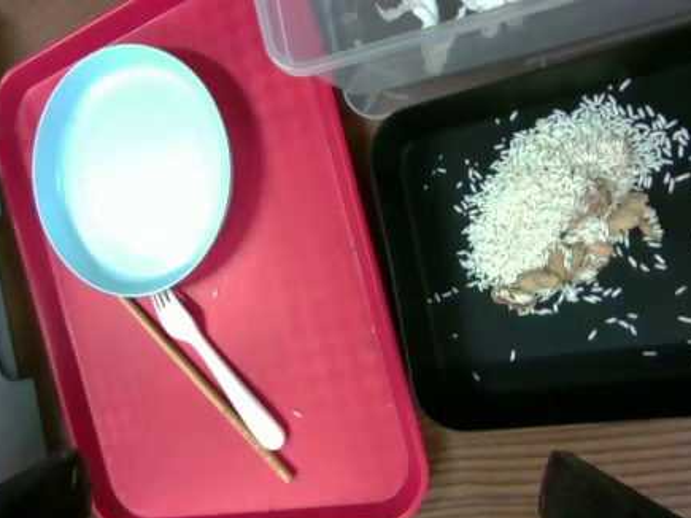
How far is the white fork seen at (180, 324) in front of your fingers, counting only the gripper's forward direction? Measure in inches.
10.7in
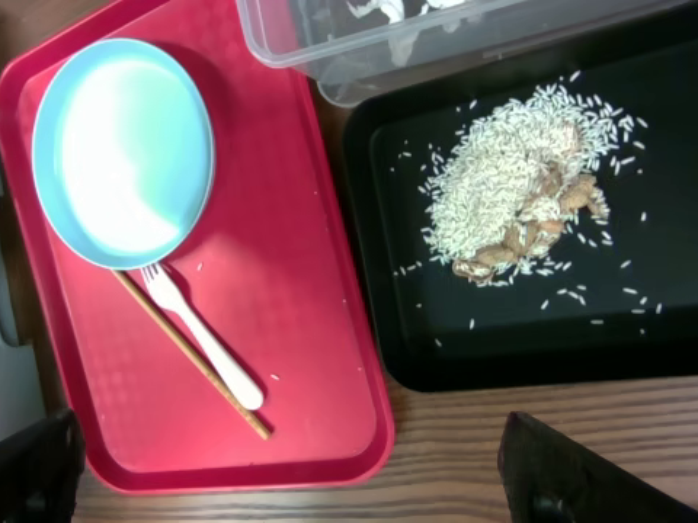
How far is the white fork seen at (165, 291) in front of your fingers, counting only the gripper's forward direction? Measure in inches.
10.8in
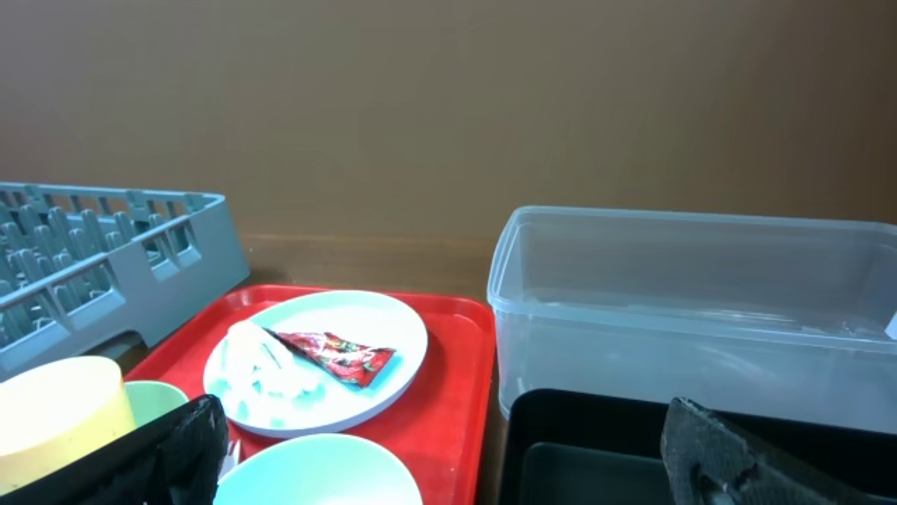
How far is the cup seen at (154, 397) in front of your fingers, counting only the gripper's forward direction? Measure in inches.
6.5in
